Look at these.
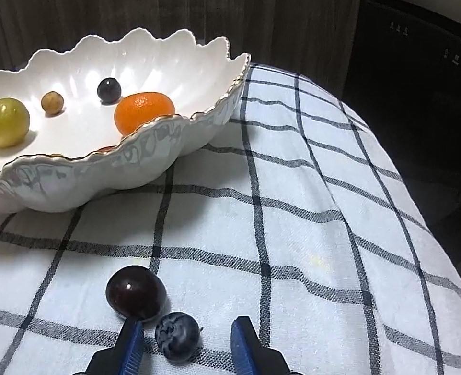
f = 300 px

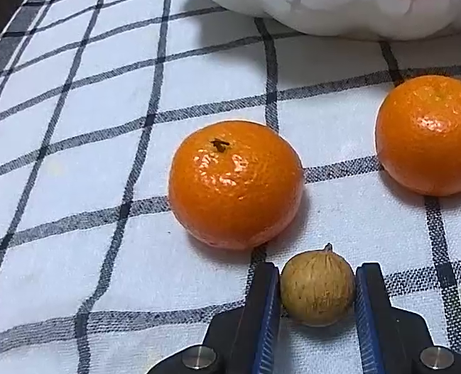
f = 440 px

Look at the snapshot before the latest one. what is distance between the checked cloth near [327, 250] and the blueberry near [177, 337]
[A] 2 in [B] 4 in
[B]

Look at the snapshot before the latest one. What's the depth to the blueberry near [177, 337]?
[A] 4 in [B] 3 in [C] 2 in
[A]

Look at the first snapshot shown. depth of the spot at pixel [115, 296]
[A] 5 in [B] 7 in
[A]

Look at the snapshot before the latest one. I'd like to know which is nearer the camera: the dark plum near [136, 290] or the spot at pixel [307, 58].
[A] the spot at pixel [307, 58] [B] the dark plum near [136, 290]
[B]

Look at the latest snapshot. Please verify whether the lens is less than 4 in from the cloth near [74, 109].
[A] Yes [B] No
[B]

